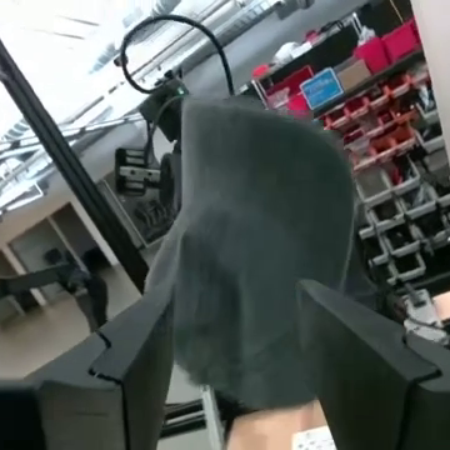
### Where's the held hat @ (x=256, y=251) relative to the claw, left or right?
Right, that's it.

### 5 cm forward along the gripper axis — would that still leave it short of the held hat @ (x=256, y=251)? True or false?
False.

